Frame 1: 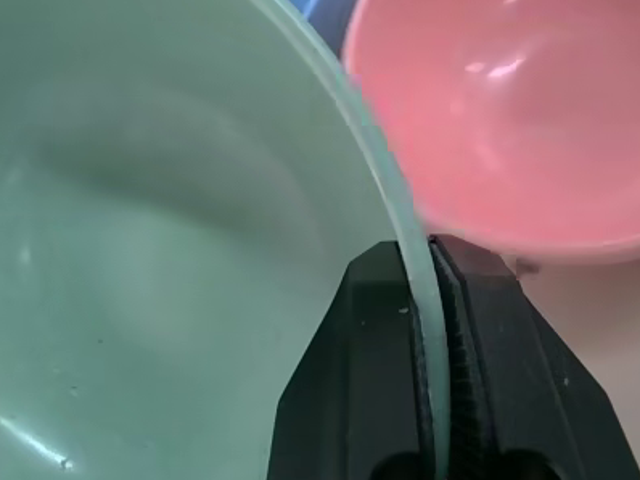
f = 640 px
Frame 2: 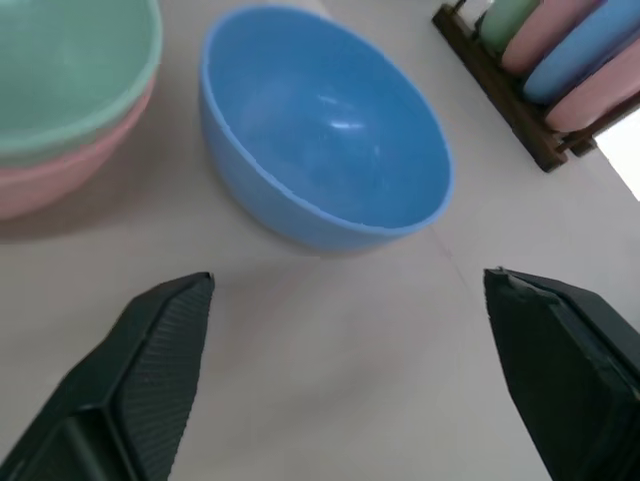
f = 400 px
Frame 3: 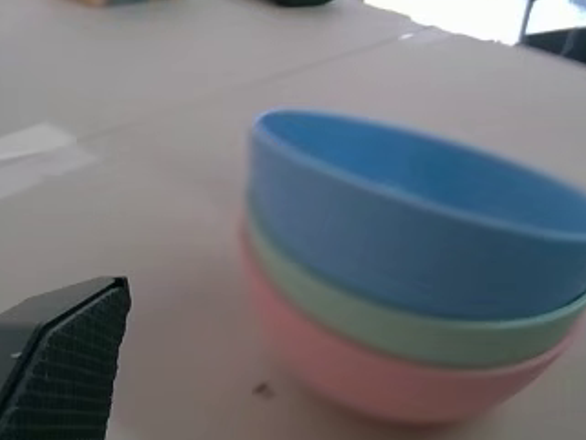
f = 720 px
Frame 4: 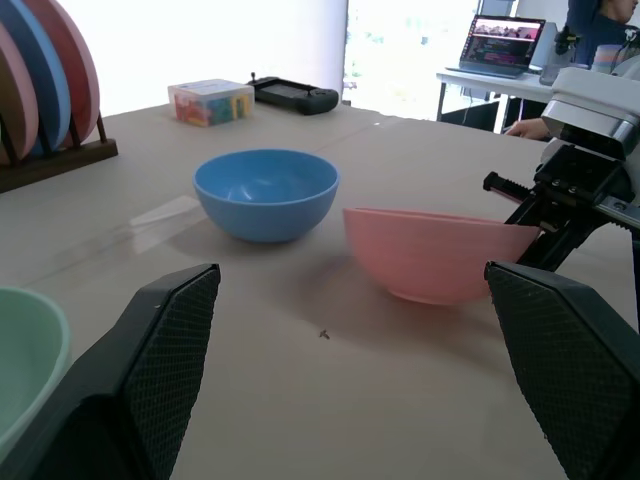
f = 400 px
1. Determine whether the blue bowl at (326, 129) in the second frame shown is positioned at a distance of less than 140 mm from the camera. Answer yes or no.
no
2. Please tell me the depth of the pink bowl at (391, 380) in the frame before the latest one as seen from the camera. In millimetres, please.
Looks like 224 mm.
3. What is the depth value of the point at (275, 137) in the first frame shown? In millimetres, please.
Roughly 104 mm.
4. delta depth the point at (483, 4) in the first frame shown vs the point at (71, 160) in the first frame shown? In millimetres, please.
88 mm farther.
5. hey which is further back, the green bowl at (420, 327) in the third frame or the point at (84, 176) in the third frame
The point at (84, 176) in the third frame is deeper.
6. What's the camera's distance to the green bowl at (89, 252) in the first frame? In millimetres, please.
The camera is 135 mm from the green bowl at (89, 252) in the first frame.
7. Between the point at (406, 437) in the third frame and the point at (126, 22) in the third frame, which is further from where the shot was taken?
The point at (126, 22) in the third frame, by depth.
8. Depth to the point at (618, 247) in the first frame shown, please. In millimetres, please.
133 mm or so.
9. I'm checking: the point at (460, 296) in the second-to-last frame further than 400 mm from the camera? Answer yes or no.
no
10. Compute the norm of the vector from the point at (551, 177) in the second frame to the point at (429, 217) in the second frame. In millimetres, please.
321 mm or so.
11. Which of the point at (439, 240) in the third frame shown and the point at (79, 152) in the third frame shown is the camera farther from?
The point at (79, 152) in the third frame shown is the farther one.
